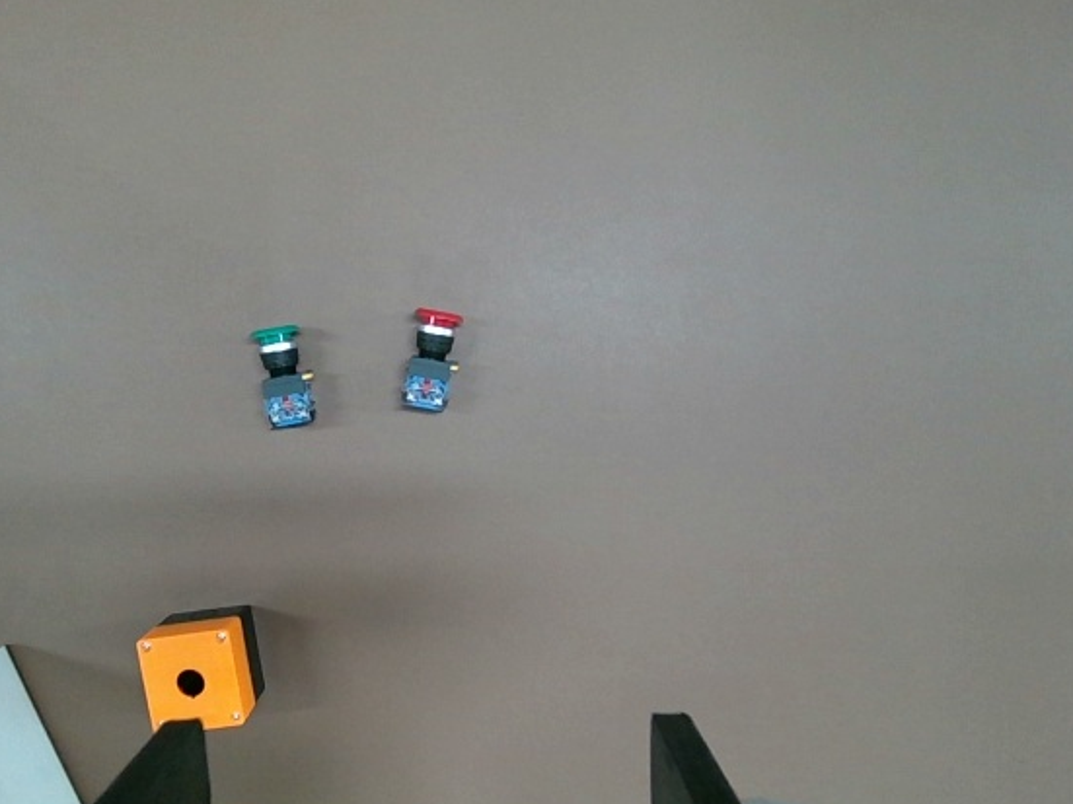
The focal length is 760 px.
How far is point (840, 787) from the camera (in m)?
0.667
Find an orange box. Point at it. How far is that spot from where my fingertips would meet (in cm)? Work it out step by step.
Where the fingertips would meet: pixel (430, 728), depth: about 16.4 cm
Orange box: pixel (199, 664), depth: about 58.0 cm
Ahead = object depth - fingertip depth = 58.0 - 16.4 = 41.6 cm
Right of the fingertips: about -20.6 cm
Down from the fingertips: about 10.3 cm
Straight-line distance = sqrt(ahead^2 + right^2 + down^2) = sqrt(41.6^2 + (-20.6)^2 + 10.3^2) = 47.6 cm
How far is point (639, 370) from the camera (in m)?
0.619
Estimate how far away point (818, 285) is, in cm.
61.3
